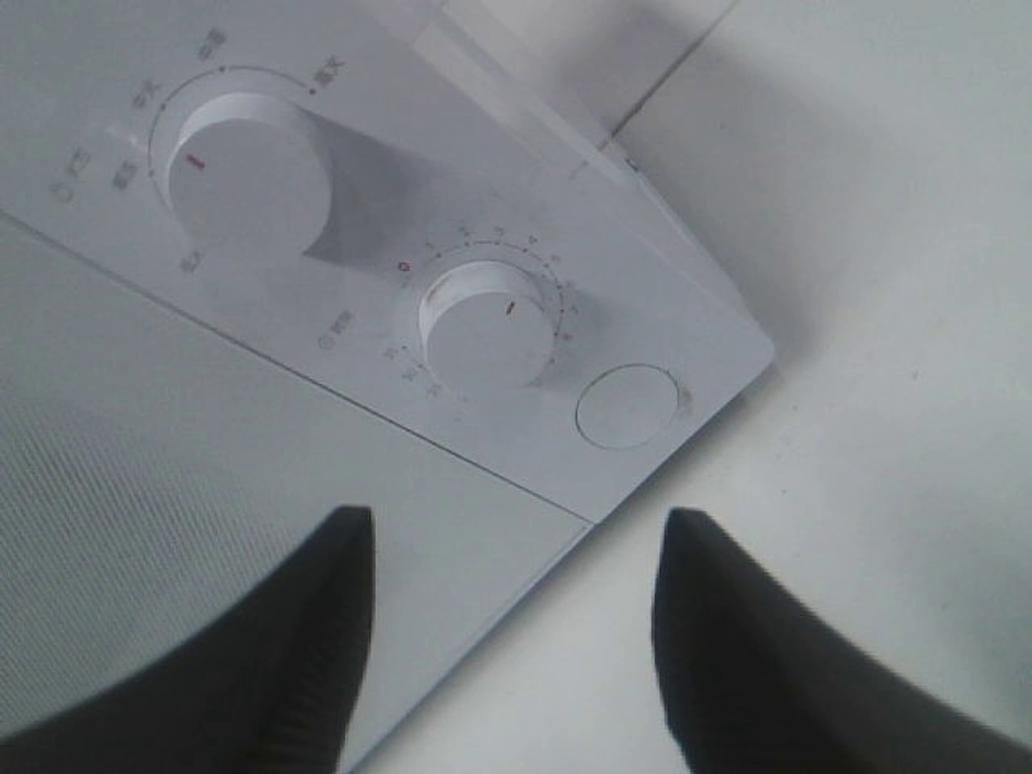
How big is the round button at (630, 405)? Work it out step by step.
Physical span: about 3.4 cm
Endpoints: (579, 431), (675, 384)
Span in the image = sqrt((675 - 579)^2 + (431 - 384)^2) = 107 px
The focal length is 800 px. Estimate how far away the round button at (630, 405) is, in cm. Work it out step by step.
Distance from the camera = focal length * physical span / span in the image = 800 * 3.4 / 107 = 25.4 cm
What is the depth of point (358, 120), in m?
0.197
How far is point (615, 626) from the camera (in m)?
0.297
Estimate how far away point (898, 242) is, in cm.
26.1
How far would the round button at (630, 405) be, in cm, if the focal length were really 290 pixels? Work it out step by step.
Distance from the camera = focal length * physical span / span in the image = 290 * 3.4 / 107 = 9.2 cm
